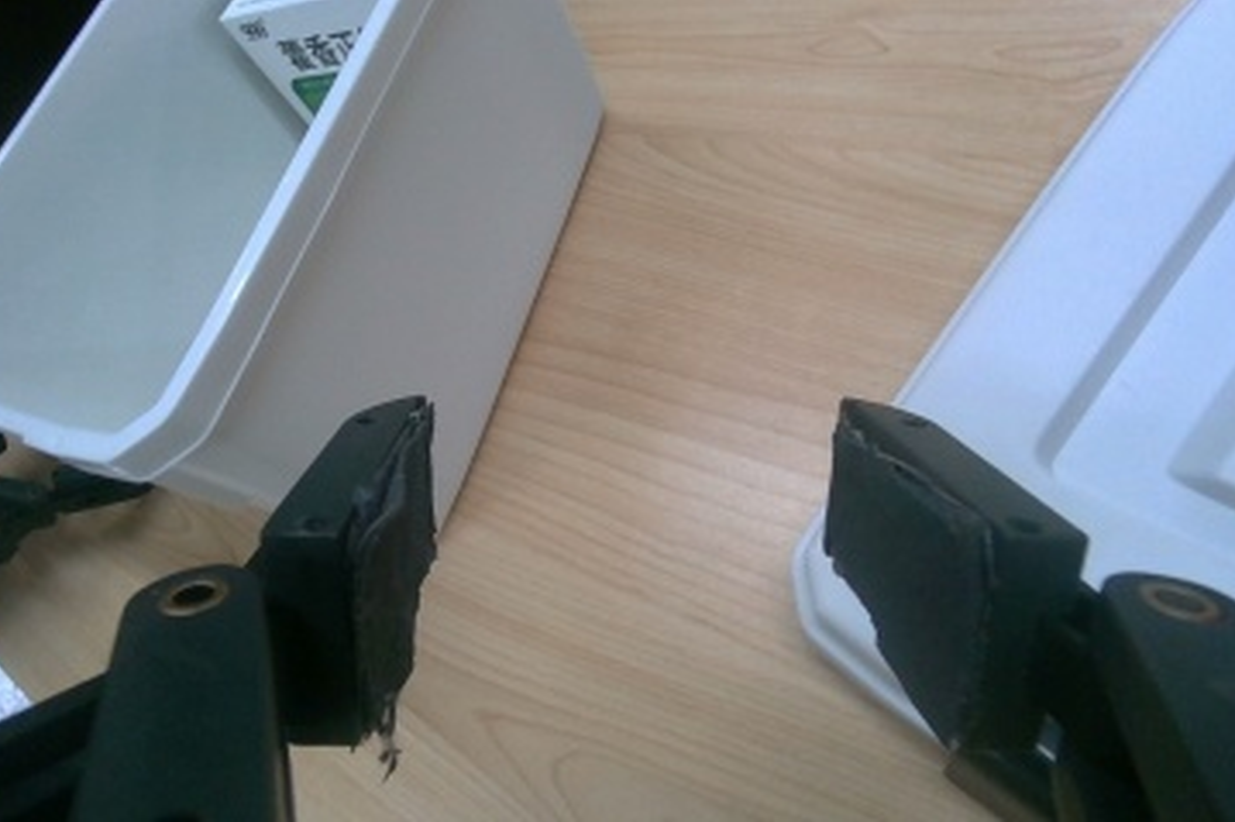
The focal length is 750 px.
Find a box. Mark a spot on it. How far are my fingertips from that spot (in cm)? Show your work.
Where the fingertips would meet: at (625, 452), depth ≈ 11.2 cm
Box: at (108, 349), depth ≈ 31.1 cm
Forward = object depth - fingertip depth = 31.1 - 11.2 = 19.9 cm
Right of the fingertips ≈ -20.0 cm
Down from the fingertips ≈ -3.1 cm
Distance = sqrt(forward^2 + right^2 + down^2) = sqrt(19.9^2 + (-20.0)^2 + (-3.1)^2) = 28.4 cm
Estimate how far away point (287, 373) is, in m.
0.197
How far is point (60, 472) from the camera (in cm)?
32.8
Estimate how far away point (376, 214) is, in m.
0.215
